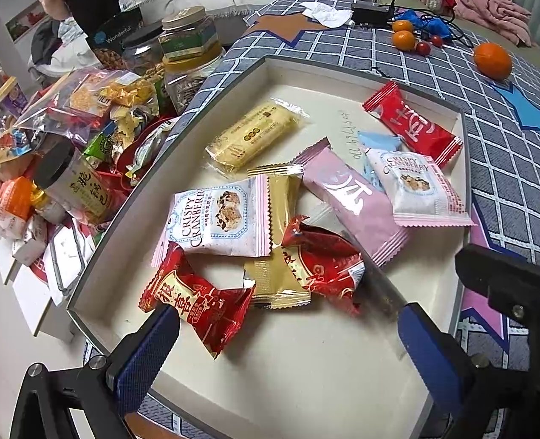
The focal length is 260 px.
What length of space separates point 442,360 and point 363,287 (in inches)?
2.92

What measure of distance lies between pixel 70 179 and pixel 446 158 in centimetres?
48.1

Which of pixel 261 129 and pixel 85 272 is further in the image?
pixel 261 129

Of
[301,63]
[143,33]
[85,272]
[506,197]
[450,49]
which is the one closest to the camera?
[85,272]

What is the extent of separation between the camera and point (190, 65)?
1.169 ft

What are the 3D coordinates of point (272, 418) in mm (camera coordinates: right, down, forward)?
(-1, 109, 113)

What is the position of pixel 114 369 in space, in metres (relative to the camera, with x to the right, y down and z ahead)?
(-0.050, 0.046, 0.062)

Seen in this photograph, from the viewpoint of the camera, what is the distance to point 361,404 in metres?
0.111

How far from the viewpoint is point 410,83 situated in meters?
0.251

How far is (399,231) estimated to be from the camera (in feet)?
0.448

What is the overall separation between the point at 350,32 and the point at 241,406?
0.481m

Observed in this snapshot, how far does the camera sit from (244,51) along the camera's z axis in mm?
308

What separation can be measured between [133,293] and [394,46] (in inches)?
17.75

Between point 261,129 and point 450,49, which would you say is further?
point 450,49

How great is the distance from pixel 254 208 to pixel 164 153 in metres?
0.080

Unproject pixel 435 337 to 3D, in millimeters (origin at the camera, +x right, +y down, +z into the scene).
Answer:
(57, 40, 70)

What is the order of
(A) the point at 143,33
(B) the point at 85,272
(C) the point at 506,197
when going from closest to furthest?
(B) the point at 85,272 → (C) the point at 506,197 → (A) the point at 143,33

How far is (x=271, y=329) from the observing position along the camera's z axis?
0.139 metres

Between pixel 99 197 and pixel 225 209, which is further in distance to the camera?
pixel 99 197

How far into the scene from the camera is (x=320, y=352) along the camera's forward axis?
130 millimetres

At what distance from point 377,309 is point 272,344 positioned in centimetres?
6.3

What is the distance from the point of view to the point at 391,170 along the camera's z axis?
0.448 ft

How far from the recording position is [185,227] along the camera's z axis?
0.518 ft
